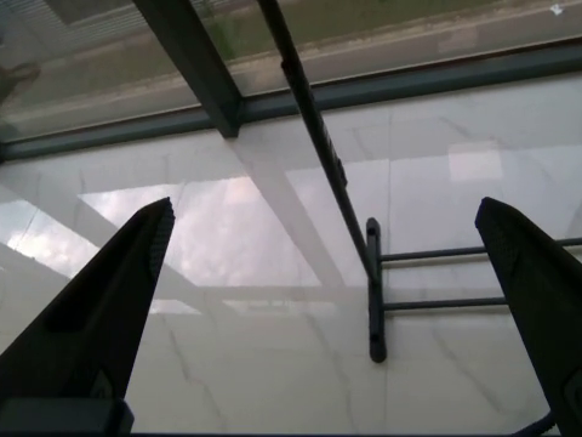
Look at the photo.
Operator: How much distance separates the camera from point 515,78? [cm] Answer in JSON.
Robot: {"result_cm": 123.7}
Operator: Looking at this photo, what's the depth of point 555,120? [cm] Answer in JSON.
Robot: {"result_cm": 114.9}
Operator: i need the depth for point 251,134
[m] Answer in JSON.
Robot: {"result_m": 1.494}
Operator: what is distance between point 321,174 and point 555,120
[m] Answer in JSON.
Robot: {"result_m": 0.706}
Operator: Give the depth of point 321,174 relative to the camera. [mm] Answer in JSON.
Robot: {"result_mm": 1308}
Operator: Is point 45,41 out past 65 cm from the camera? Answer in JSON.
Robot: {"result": true}
